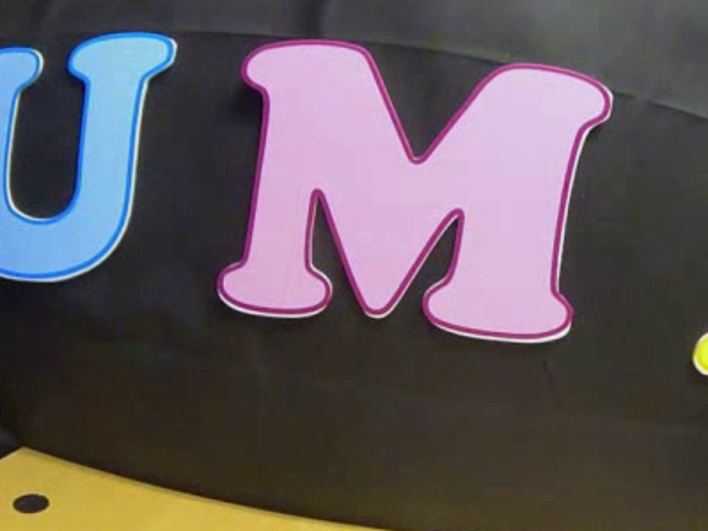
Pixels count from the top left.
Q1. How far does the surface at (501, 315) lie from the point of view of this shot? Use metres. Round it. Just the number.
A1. 0.56

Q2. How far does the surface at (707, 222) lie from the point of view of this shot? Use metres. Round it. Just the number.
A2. 0.52

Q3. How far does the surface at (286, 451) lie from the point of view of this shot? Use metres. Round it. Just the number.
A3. 0.64

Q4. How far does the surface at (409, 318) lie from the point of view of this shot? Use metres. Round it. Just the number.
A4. 0.57

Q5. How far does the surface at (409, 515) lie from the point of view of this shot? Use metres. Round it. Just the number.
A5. 0.63

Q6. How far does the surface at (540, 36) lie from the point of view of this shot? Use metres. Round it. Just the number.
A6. 0.52

